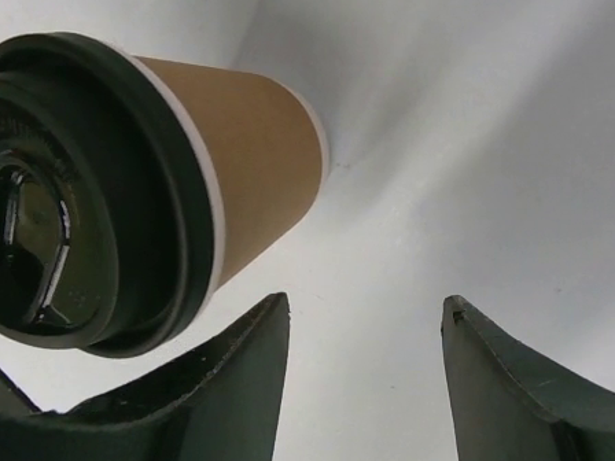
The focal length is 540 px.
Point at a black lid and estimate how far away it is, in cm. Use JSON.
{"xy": [70, 183], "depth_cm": 12.8}
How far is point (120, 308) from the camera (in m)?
0.136
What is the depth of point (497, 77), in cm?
18.6
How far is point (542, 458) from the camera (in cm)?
6.3
